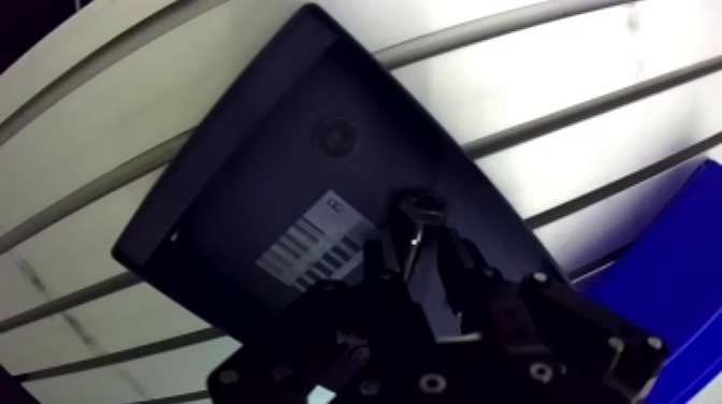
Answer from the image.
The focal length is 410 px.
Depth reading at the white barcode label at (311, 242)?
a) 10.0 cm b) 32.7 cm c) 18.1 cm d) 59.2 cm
c) 18.1 cm
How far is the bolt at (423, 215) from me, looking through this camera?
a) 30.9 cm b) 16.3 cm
b) 16.3 cm
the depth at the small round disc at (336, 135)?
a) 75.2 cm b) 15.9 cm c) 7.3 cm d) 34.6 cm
b) 15.9 cm
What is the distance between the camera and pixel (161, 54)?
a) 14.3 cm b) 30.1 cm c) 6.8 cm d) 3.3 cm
a) 14.3 cm
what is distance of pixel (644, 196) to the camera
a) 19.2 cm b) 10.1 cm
a) 19.2 cm
